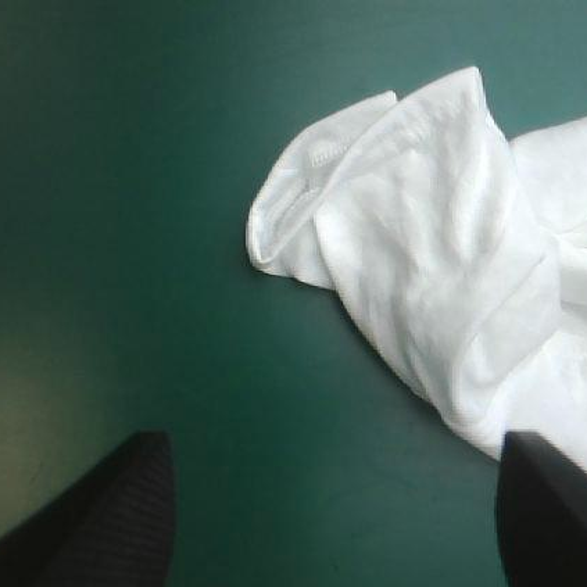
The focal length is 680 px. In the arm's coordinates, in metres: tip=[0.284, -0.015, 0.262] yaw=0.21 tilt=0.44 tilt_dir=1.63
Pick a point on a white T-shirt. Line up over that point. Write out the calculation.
White T-shirt: pixel (572, 281)
Where the gripper would land: (309, 400)
Offset right in the image ~ 0.120 m
Offset up in the image ~ 0.051 m
Image right, in the arm's axes = (cos(yaw), sin(yaw)) = (cos(0.21), sin(0.21)) = (0.978, 0.208)
Image up, in the arm's axes = (-sin(yaw), cos(yaw)) = (-0.208, 0.978)
Move = offset right * image right + offset up * image up = 0.120 * (0.978, 0.208) + 0.051 * (-0.208, 0.978) = (0.107, 0.075) m
New position = tip + move = (0.284, -0.015) + (0.107, 0.075) = (0.391, 0.060) m
Length of the move = sqrt(0.107**2 + 0.075**2) = 0.131 m
Lined up already (within 0.02 m)? 0.131 >= 0.02, so no
